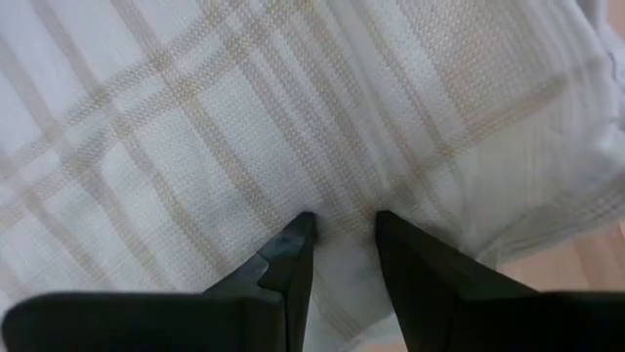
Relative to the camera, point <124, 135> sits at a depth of 10.1 cm.
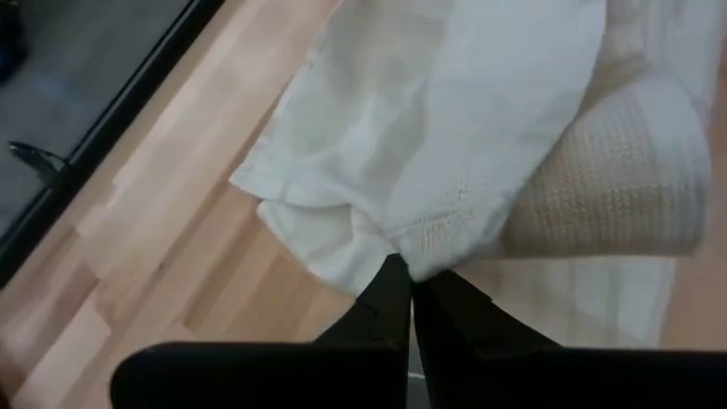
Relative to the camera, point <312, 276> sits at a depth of 25.0 cm.
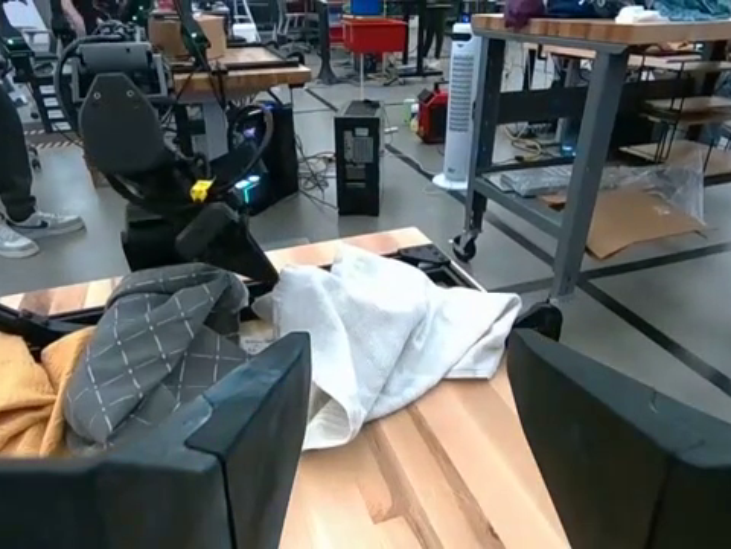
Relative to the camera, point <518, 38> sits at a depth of 161.7 cm.
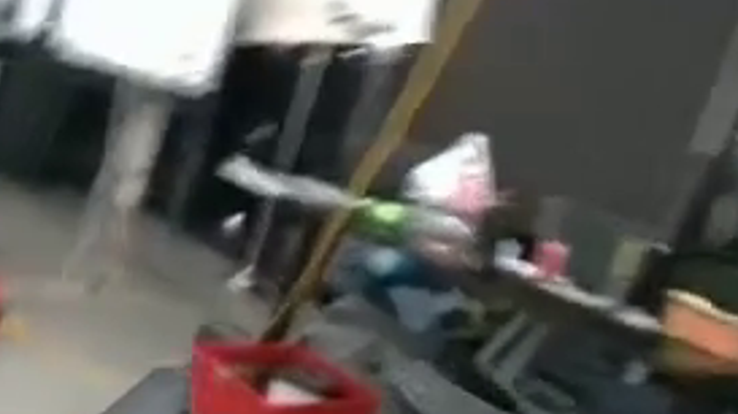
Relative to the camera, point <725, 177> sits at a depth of 335.9 cm.
